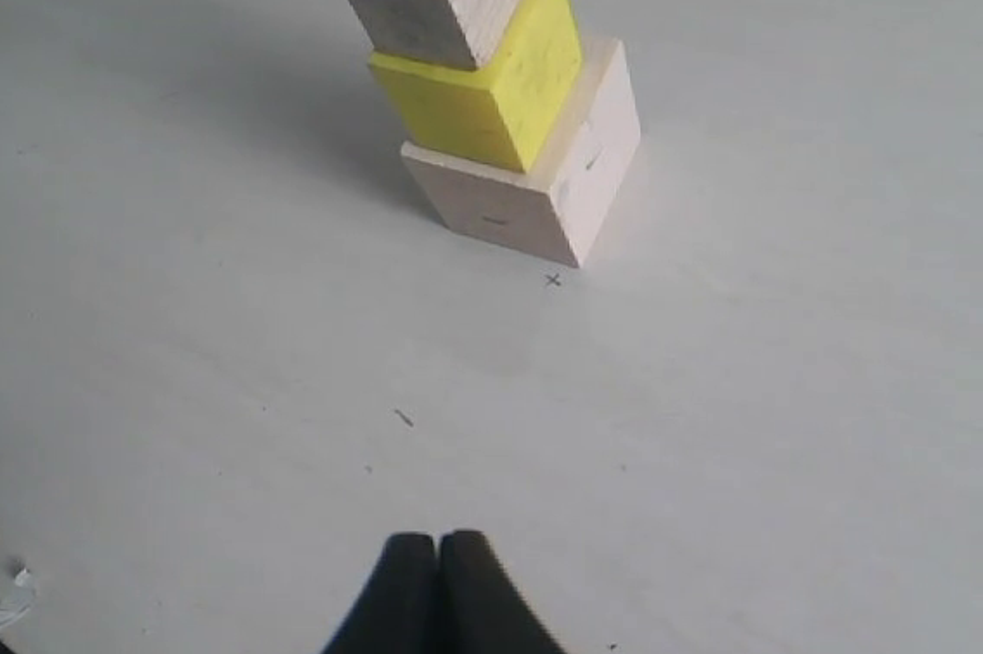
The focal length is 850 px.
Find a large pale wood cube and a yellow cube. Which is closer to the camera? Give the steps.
Large pale wood cube: pixel (546, 211), depth ≈ 39.2 cm
Yellow cube: pixel (492, 115), depth ≈ 34.1 cm
Compare the depths: 34.1 < 39.2
Answer: yellow cube
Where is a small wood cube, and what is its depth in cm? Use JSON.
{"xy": [447, 21], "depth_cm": 30.1}
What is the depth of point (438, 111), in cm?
35.8
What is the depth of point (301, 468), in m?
0.464
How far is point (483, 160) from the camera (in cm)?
38.4
